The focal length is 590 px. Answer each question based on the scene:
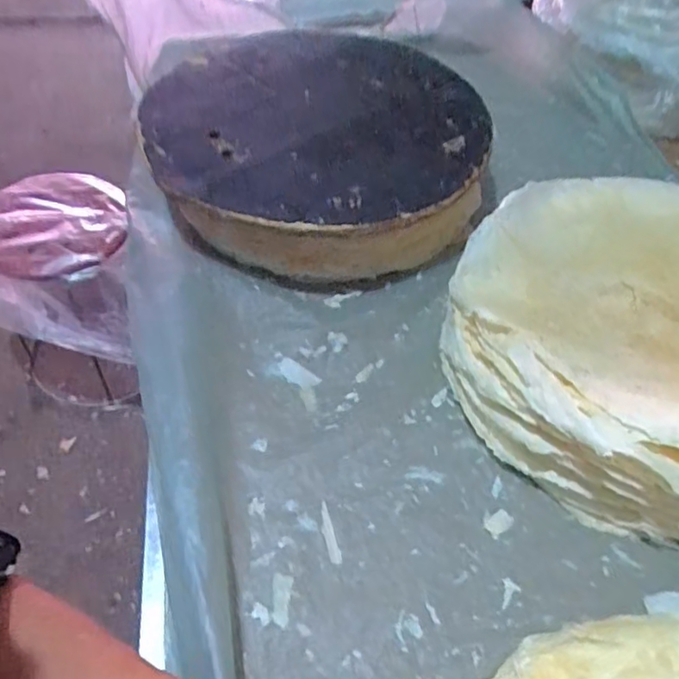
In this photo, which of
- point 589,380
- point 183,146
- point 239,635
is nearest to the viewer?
point 239,635

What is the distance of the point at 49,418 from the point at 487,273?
1.273 metres

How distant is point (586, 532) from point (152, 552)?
368 mm

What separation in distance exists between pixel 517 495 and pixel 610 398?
11.9cm

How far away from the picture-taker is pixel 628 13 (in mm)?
824

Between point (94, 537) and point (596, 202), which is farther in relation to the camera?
point (94, 537)

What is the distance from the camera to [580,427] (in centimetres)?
44.6

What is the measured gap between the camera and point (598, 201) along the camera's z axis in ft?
2.102

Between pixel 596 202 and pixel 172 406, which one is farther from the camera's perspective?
pixel 596 202

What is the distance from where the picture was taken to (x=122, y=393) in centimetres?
164.5

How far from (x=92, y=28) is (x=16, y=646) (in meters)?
2.180

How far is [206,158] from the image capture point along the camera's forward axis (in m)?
0.663

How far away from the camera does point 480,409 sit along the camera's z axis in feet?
1.759

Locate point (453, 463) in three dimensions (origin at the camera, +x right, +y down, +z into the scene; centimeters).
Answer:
(10.5, 11.4, 54.2)

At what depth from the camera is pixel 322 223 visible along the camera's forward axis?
0.591m

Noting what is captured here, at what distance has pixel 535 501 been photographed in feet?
1.715

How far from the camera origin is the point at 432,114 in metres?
0.696

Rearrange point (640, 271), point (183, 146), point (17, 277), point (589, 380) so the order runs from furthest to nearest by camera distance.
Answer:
1. point (17, 277)
2. point (183, 146)
3. point (640, 271)
4. point (589, 380)

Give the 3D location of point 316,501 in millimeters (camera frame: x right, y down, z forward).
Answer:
(-20, 141, 515)

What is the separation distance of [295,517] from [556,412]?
23.1cm

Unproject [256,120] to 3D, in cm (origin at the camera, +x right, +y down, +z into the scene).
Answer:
(-10.2, -27.0, 72.4)

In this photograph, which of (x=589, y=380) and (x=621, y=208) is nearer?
(x=589, y=380)

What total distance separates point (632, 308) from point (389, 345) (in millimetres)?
247
